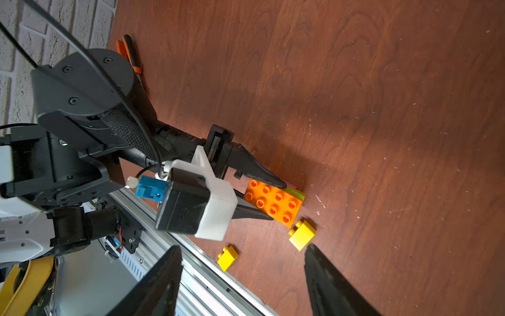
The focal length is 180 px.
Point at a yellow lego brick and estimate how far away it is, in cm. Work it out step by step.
Pixel: (304, 234)
Endpoints: (292, 243), (309, 225)
Size in pixels = √((309 - 292)² + (243 - 225)²) = 25 px
Real size ≈ 3.4 cm
Depth = focal length · real size / size in pixels = 180 · 3.4 / 25 = 24.5 cm
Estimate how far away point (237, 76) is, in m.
0.307
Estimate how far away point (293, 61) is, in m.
0.263
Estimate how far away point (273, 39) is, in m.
0.278
